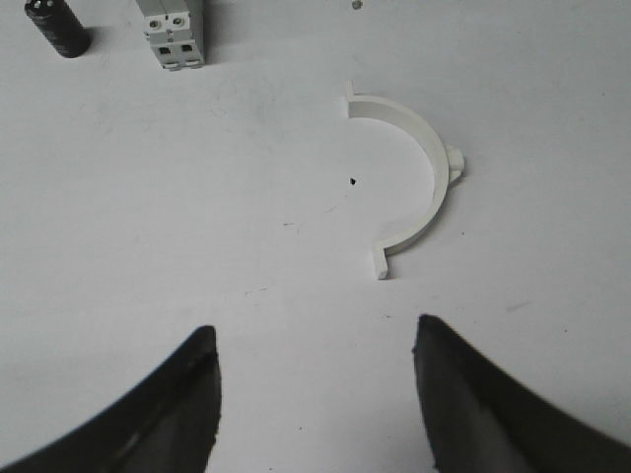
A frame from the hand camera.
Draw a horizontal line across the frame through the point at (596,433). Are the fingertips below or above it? Above
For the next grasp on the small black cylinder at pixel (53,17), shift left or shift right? Left
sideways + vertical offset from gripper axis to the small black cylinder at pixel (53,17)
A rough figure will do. Left: 20 cm, up: 9 cm
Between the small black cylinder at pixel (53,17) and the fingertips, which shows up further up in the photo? The small black cylinder at pixel (53,17)
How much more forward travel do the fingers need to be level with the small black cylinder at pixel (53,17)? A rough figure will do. 31 cm
